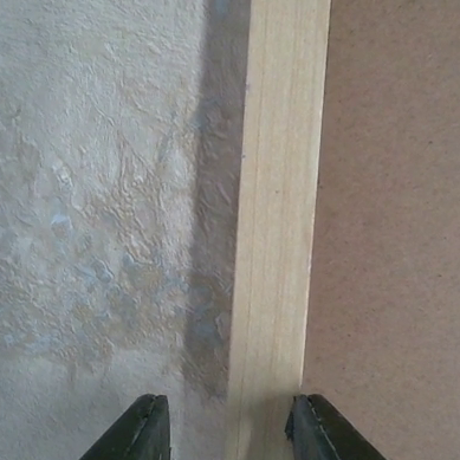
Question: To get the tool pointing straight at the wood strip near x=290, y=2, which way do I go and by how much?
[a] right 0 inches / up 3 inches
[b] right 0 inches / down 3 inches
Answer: [a] right 0 inches / up 3 inches

